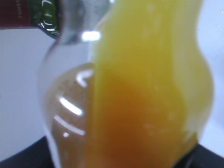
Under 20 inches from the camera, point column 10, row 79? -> yes
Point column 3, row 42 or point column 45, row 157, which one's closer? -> point column 45, row 157
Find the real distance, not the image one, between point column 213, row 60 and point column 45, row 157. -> approx. 6.0 inches
